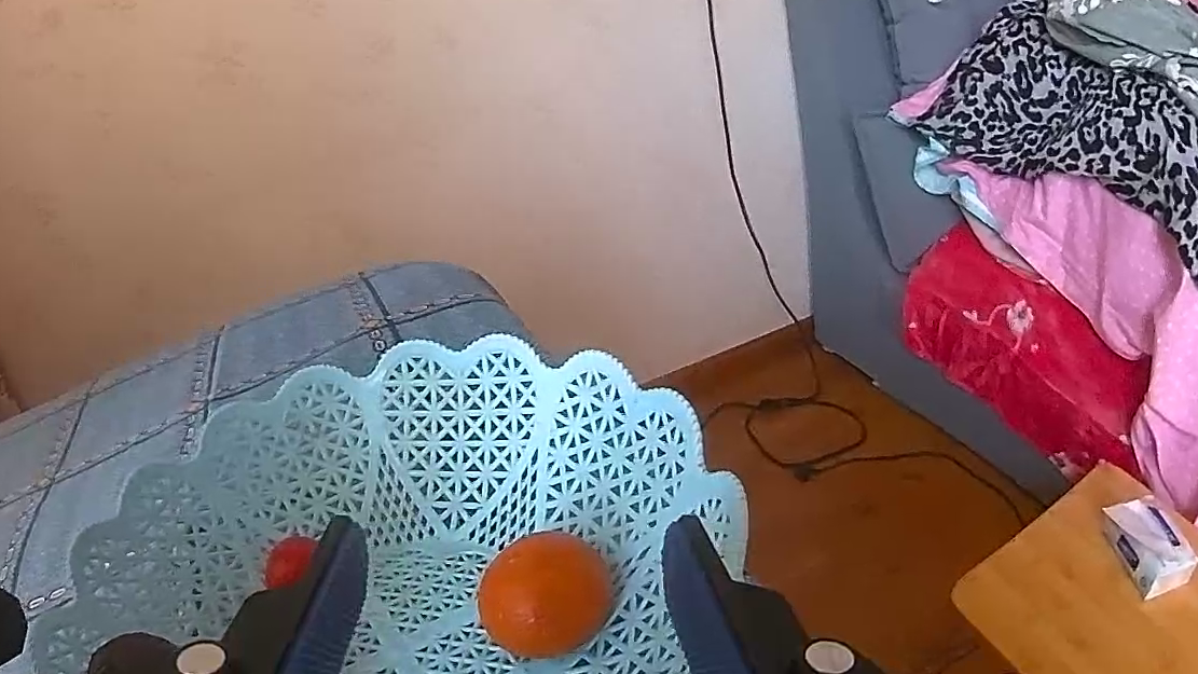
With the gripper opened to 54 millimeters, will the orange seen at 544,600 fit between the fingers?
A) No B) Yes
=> B
